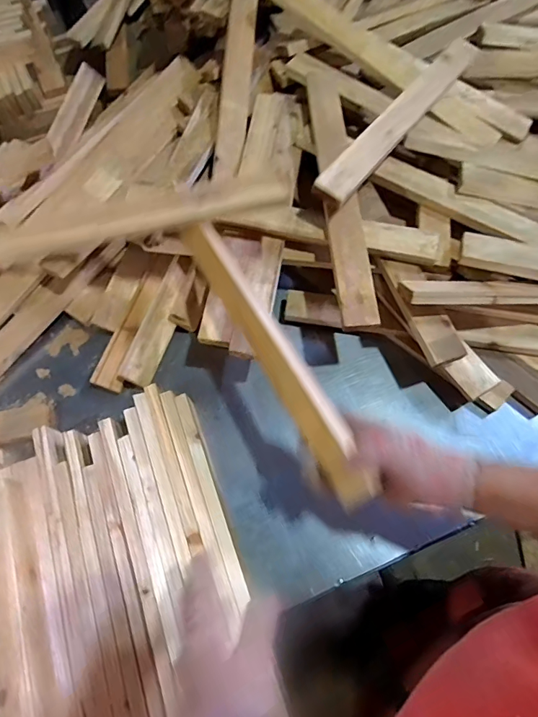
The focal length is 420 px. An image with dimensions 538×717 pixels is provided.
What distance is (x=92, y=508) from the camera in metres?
0.564

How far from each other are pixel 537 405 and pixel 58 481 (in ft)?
2.363

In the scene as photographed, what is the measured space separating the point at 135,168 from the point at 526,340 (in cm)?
75.0

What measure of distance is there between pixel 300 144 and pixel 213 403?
47.7 centimetres

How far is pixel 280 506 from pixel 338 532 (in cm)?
8.7

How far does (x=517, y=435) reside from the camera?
638 mm

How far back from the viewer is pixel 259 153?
74.2 centimetres

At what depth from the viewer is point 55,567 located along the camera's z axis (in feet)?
1.759

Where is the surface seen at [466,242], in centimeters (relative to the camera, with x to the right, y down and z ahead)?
(30.0, -17.6, 63.6)

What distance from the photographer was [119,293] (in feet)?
2.381

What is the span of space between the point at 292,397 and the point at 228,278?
18.3 centimetres

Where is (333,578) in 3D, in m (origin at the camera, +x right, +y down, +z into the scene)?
(0.086, 0.294, 0.560)

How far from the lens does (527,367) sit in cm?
66.6

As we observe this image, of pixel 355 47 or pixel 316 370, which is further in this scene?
pixel 355 47

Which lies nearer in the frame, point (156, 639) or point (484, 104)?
point (156, 639)

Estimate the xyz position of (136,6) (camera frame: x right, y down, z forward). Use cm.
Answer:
(-36.1, -95.8, 113.9)

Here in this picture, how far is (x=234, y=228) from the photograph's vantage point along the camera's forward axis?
2.190ft

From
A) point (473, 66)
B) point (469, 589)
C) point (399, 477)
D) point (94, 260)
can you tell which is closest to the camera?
point (399, 477)

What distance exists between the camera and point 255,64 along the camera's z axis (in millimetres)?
824

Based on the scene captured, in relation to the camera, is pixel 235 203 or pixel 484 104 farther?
pixel 484 104

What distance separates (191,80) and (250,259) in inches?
20.53

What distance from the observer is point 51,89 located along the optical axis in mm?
1009

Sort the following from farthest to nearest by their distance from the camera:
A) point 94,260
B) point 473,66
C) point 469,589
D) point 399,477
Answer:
1. point 473,66
2. point 94,260
3. point 469,589
4. point 399,477
